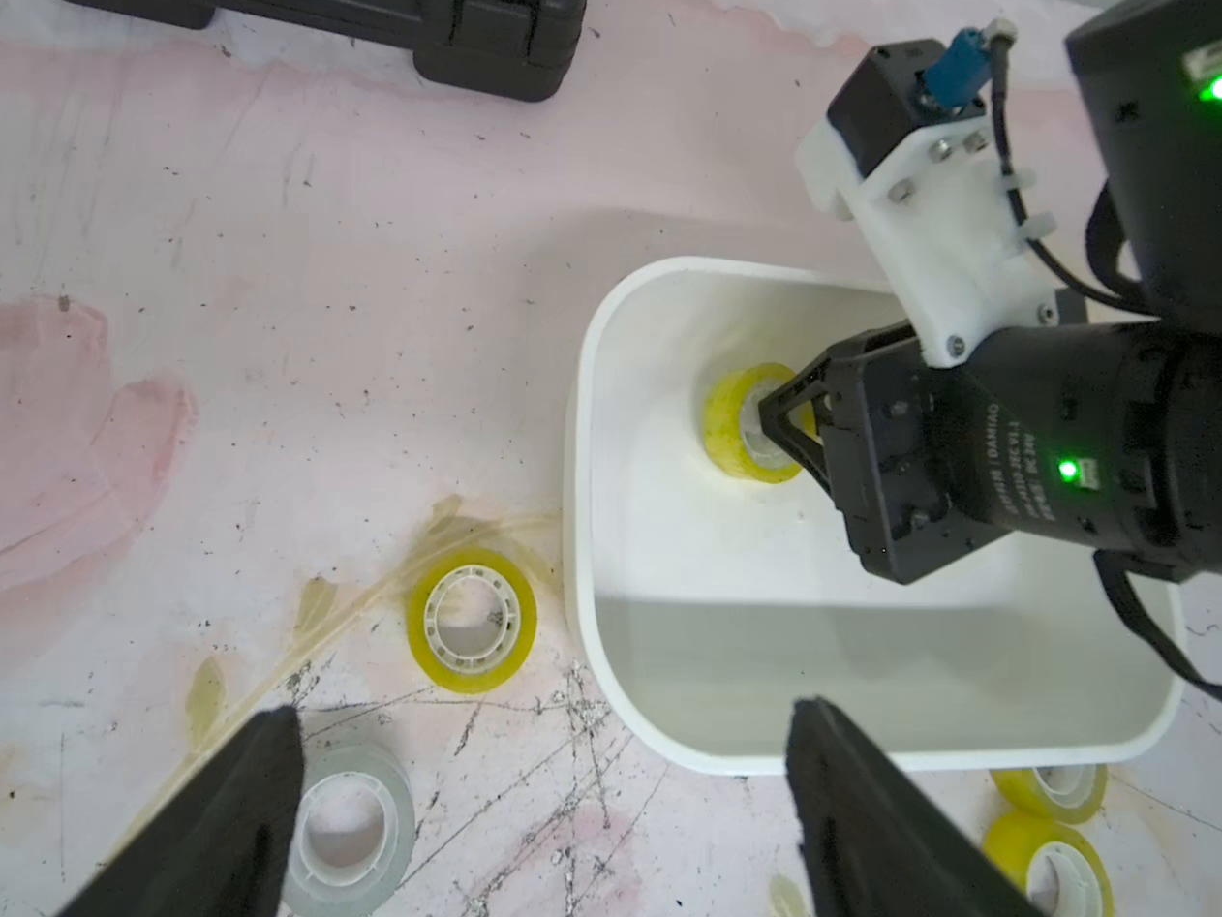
With y pointing up, when moving the mouse from the yellowish roll seen at (1037, 848) to the yellow roll seen at (456, 671), is the vertical offset positive or negative?
positive
Is the yellowish roll seen at (1037, 848) most distant from the right or left edge of the photo?
left
From the camera's view, is the claim 'the yellowish roll seen at (1037, 848) is not left of the yellow roll seen at (456, 671)' mistaken?
no
